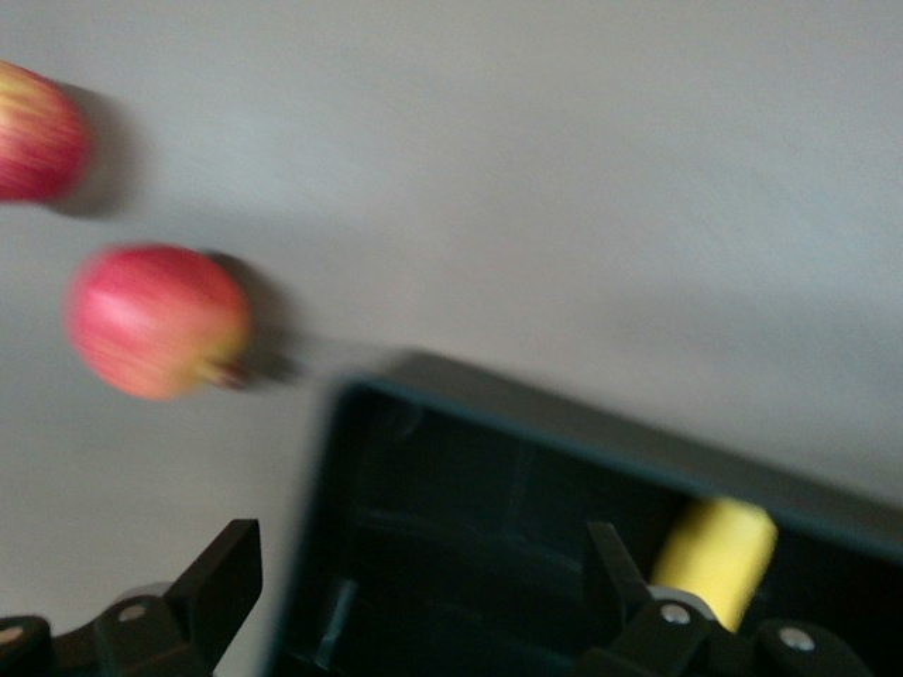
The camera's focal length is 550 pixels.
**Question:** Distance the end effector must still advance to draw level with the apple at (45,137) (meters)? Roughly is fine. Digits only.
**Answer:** 0.12

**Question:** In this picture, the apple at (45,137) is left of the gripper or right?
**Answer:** left

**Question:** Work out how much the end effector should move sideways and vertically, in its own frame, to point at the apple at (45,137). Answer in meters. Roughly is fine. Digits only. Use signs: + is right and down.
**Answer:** (-0.19, -0.15)

